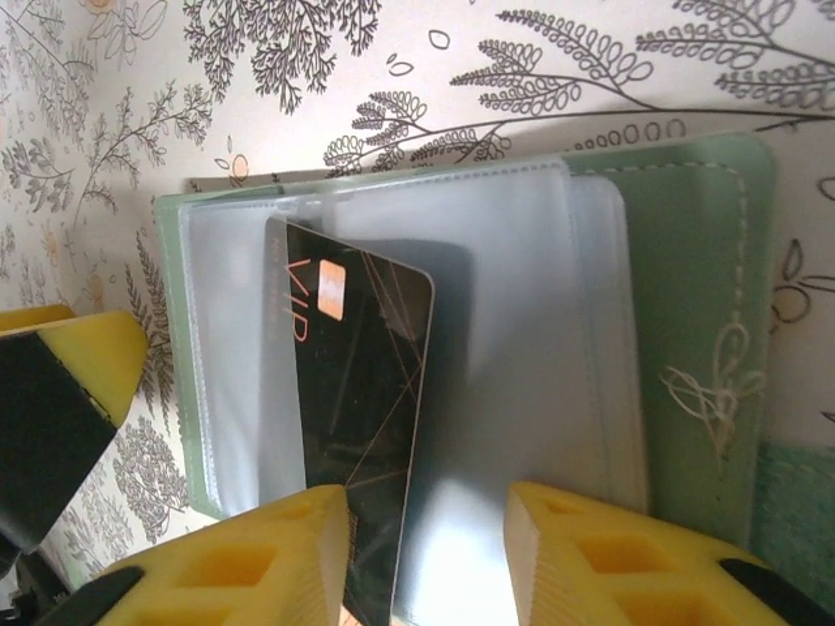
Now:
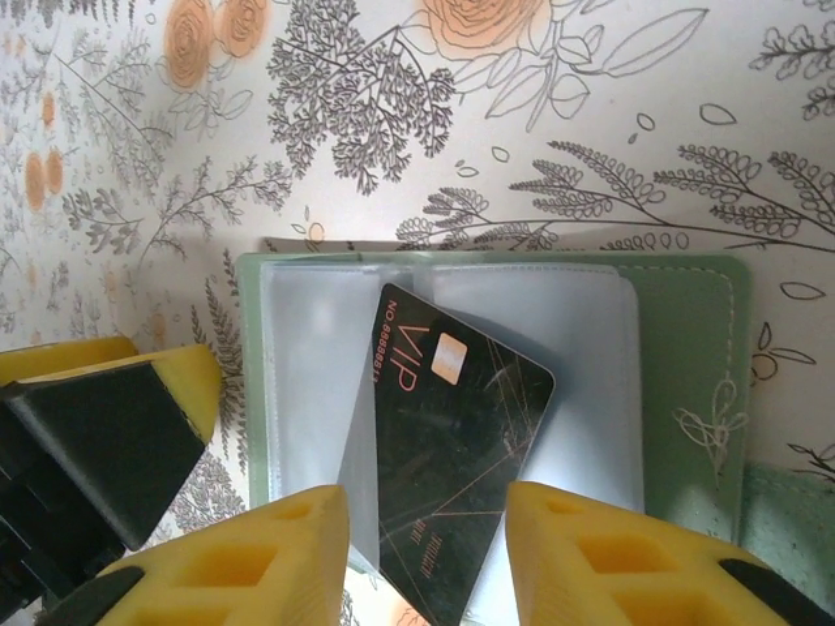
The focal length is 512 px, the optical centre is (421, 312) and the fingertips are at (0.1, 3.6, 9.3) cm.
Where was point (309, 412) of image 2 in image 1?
[233, 378]
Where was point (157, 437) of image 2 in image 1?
[53, 422]
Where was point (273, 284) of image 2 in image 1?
[190, 230]
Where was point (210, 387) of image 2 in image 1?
[125, 358]
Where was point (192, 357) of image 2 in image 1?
[99, 324]
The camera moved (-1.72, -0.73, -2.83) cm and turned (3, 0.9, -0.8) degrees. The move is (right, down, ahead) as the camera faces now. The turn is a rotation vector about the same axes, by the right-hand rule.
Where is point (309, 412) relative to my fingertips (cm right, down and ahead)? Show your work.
Match in image 1: (233, 378)
Lens distortion: small
Without the rotation = (233, 378) rotated by (-3, -0.9, 0.8) degrees = (221, 403)
Disparity in x = 221 − 309 = -88 px
Pixels from centre = 221 − 421 = -200 px
Depth = (focal length × move right − pixels from centre × move ahead) / disparity = (512 × (-1.72) − (-200) × (-2.83)) / (-88) = (-880.64 − 566) / (-88) = -1446.64 / (-88) = 16.4 cm
Right of the camera = (x − centre x) × depth / focal length = (309 − 421) × 16.4 / 512 = -3.6 cm
Down from the camera = (y − centre y) × depth / focal length = (412 − 312) × 16.4 / 512 = 3.2 cm
Offset = (right, down, depth) − fingertips = (-3.6, 3.2, 16.4) − (0.1, 3.6, 9.3) = (-3.7, -0.4, 7.1) cm
Between the fingers? no
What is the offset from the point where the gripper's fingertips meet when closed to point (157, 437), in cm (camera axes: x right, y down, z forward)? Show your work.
Match in image 1: (53, 422)
Lens distortion: small
Without the rotation = (53, 422) rotated by (-3, -0.9, 0.8) degrees = (34, 446)
Disparity in x = 34 − 157 = -123 px
Pixels from centre = 34 − 421 = -387 px
Depth = (focal length × move right − pixels from centre × move ahead) / disparity = (512 × (-1.72) − (-387) × (-2.83)) / (-123) = (-880.64 − 1095.21) / (-123) = -1975.85 / (-123) = 16.1 cm
Right of the camera = (x − centre x) × depth / focal length = (157 − 421) × 16.1 / 512 = -8.3 cm
Down from the camera = (y − centre y) × depth / focal length = (437 − 312) × 16.1 / 512 = 3.9 cm
Offset = (right, down, depth) − fingertips = (-8.3, 3.9, 16.1) − (0.1, 3.6, 9.3) = (-8.4, 0.3, 6.8) cm
Between the fingers? no
